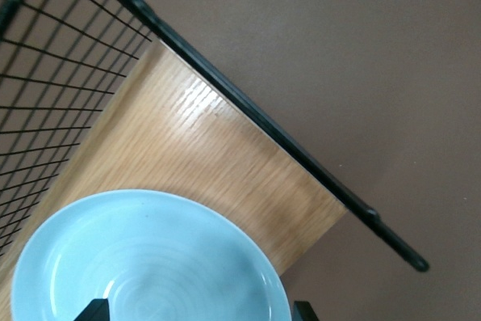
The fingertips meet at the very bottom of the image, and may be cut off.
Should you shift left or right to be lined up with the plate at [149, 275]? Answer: Confirmed: left.
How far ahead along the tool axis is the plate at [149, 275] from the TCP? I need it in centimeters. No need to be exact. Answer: Something like 5 centimeters.
